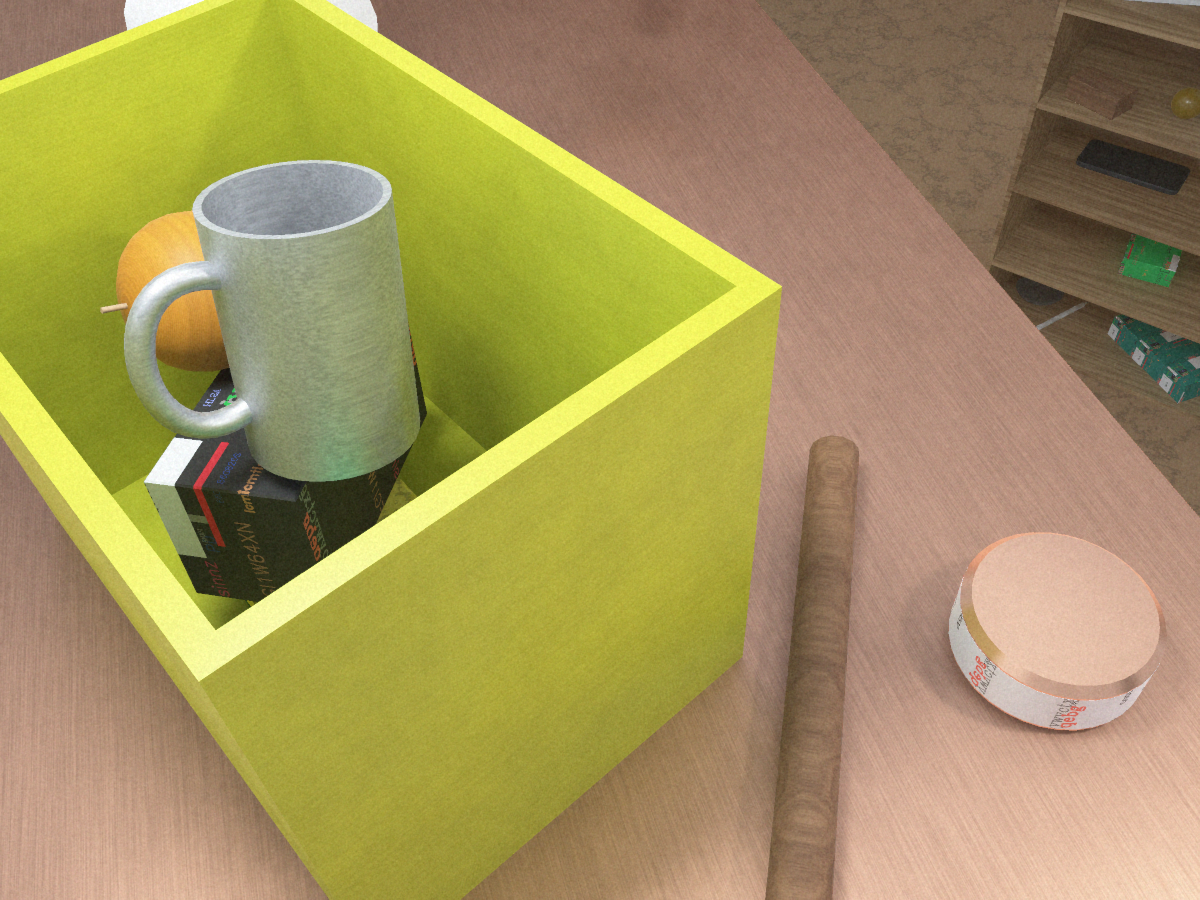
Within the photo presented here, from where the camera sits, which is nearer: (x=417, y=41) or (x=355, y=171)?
(x=355, y=171)

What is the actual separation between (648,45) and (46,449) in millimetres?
668

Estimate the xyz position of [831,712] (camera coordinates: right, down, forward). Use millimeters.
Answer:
(96, 109, 461)

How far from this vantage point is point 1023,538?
0.501m

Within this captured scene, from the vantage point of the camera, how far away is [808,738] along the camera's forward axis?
17.78 inches

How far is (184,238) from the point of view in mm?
450

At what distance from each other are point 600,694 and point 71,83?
325 millimetres

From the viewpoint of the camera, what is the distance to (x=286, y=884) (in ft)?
1.466

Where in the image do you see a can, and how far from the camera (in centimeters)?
[1056, 630], 46.9 centimeters

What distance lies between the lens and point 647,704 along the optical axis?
1.508ft

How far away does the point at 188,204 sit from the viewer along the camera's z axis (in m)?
0.518

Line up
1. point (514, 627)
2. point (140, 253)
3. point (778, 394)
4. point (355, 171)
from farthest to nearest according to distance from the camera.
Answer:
point (778, 394) > point (140, 253) > point (355, 171) > point (514, 627)

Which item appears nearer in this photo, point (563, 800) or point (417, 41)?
point (563, 800)

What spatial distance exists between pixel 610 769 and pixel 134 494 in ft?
0.964

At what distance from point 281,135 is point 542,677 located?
305 millimetres

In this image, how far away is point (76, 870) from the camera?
0.454 metres

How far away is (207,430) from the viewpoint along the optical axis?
0.408m

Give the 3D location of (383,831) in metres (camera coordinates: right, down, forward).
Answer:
(-0.071, 0.125, 0.363)
